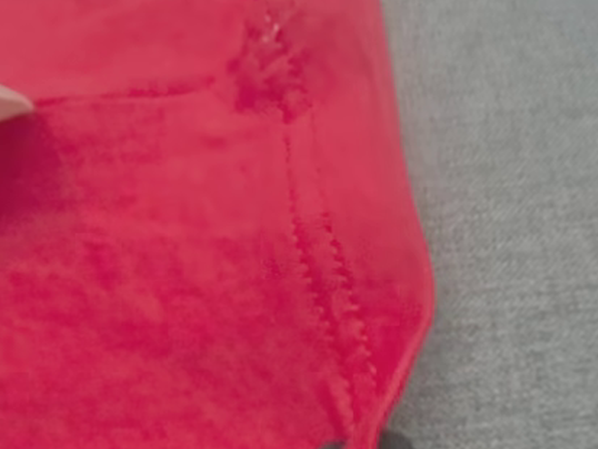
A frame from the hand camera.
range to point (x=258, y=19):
14.1 cm
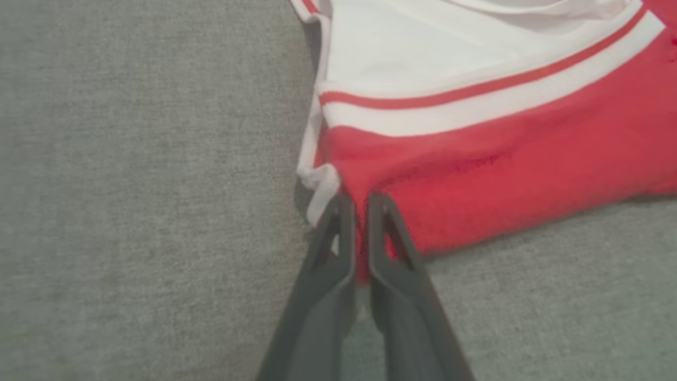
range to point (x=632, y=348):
12.5 cm
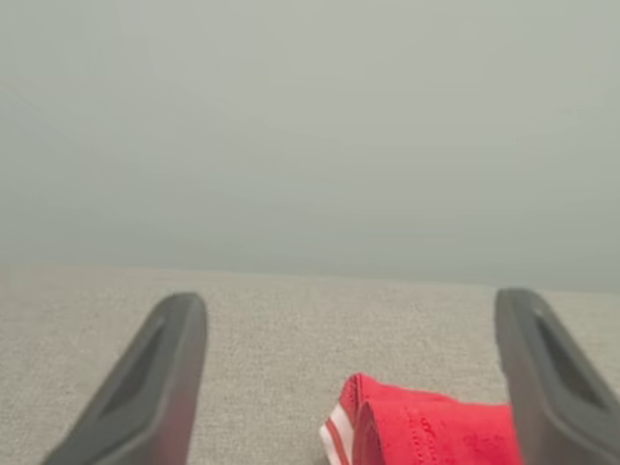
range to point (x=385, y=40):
77.0 cm
